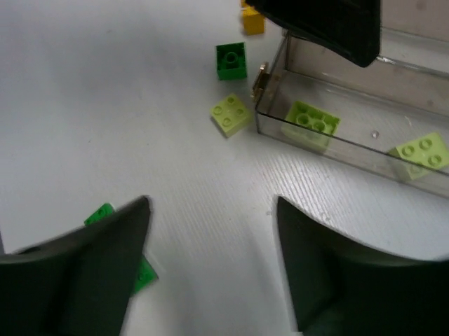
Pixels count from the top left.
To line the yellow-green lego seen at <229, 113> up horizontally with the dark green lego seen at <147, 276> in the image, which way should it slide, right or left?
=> left
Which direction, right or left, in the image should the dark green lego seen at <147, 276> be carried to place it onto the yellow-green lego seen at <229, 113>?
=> right
